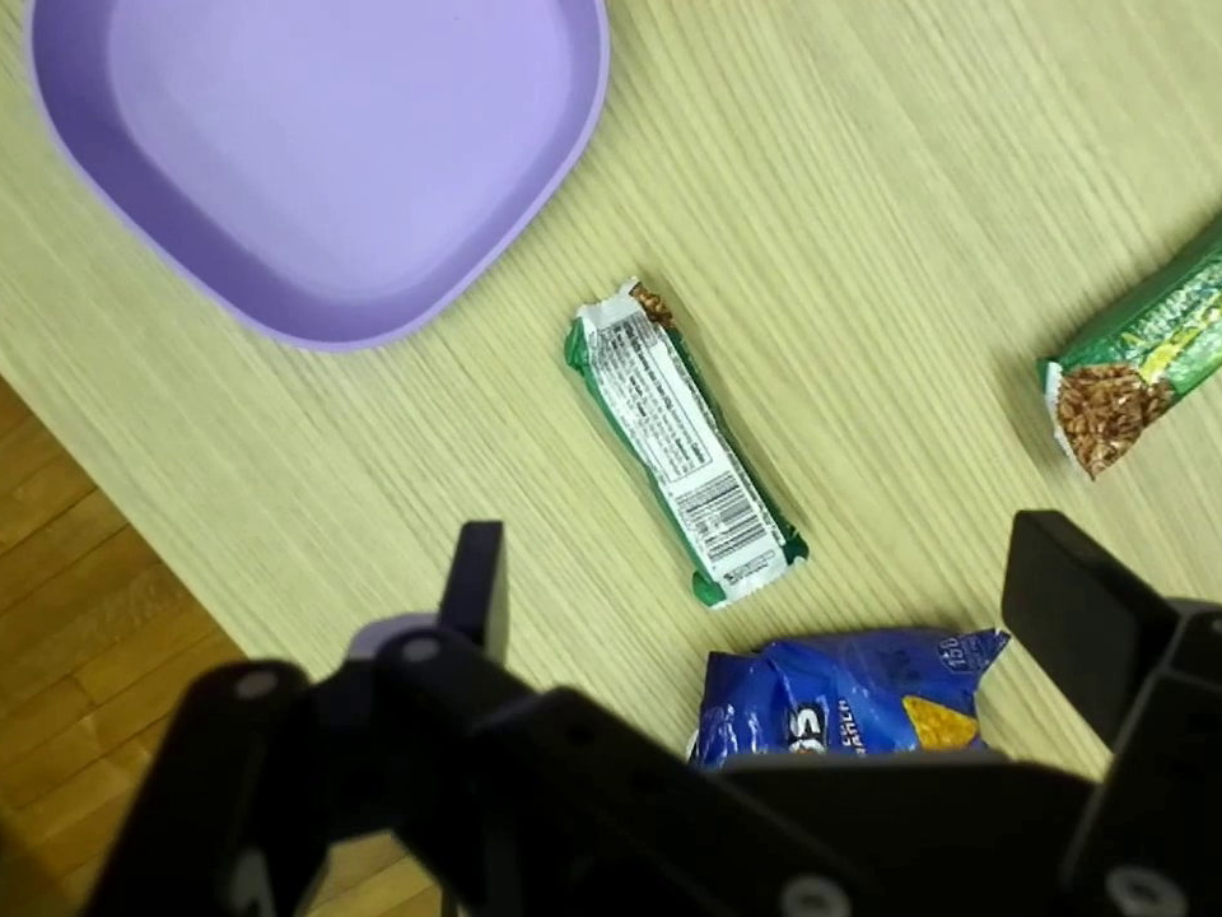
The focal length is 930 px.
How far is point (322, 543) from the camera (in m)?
0.40
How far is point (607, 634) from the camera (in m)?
0.41
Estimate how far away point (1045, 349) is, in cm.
36.8
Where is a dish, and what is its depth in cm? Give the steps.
Pixel: (359, 166)
Opposite edges: (80, 176), (565, 176)
Size in pixels = 565 - 80 = 485 px
Physical size ~ 17.6 cm
Depth = focal length * physical size / size in pixels = 930 * 17.6 / 485 = 33.7 cm
